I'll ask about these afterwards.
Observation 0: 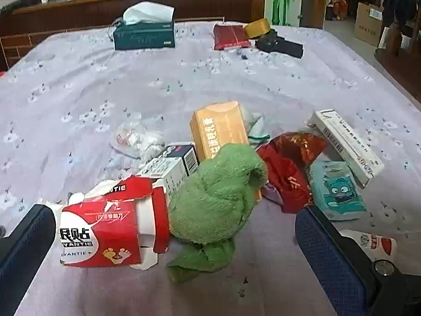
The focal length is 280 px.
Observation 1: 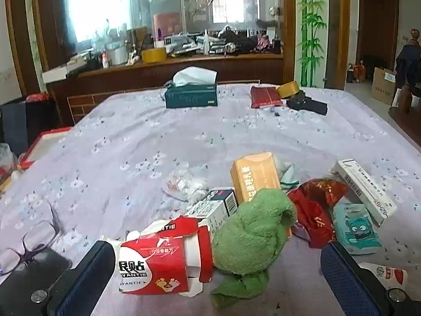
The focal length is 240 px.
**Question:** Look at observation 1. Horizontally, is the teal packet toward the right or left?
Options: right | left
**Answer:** right

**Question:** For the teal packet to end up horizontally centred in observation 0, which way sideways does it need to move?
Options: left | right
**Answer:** left

